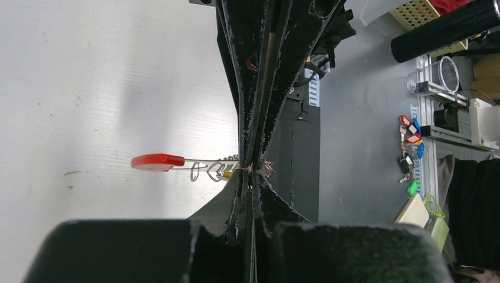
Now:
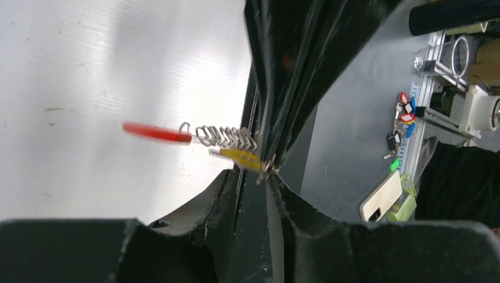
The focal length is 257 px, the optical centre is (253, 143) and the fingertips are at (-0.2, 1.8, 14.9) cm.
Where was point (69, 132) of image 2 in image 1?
[86, 193]
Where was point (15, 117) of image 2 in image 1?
[38, 184]
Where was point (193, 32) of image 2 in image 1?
[192, 89]
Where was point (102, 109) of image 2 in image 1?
[115, 167]
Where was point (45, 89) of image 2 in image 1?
[65, 156]
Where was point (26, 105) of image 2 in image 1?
[48, 172]
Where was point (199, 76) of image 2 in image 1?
[202, 126]
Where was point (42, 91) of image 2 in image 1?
[62, 158]
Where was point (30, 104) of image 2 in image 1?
[51, 170]
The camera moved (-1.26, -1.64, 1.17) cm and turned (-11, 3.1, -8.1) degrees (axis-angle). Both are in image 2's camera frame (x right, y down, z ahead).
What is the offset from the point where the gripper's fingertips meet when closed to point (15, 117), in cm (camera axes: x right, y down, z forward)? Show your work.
Match in image 1: (38, 184)
Lens distortion: small
Corrected for the turn = (38, 184) rotated by (11, -3.1, 8.1) degrees = (13, 102)
Parallax in y = 102 − 117 = -15 px
Pixels from centre = 102 − 143 = -41 px
Depth = (focal length × move down − pixels from centre × move ahead) ÷ parallax = (257 × (-1.64) − (-41) × 1.17) ÷ (-15) = (-421.48 − (-47.97)) ÷ (-15) = -373.51 ÷ (-15) = 24.9 cm
Right of the camera ≈ -23.4 cm
Down from the camera ≈ -2.6 cm
Offset = (right, down, depth) − fingertips = (-23.4, -2.6, 24.9) − (-0.2, 1.8, 14.9) = (-23.2, -4.4, 10.0) cm
Between the fingers? no
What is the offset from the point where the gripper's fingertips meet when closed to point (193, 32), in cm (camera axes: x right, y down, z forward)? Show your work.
Match in image 1: (192, 89)
Lens distortion: small
Corrected for the turn = (192, 89) rotated by (11, -3.1, 8.1) degrees = (185, 24)
Parallax in x = 185 − 193 = -8 px, too small to triangulate
Depth ≈ 34.3 cm
Right of the camera ≈ -8.0 cm
Down from the camera ≈ -15.0 cm
Offset = (right, down, depth) − fingertips = (-8.0, -15.0, 34.3) − (-0.2, 1.8, 14.9) = (-7.8, -16.8, 19.4) cm
Between the fingers? no
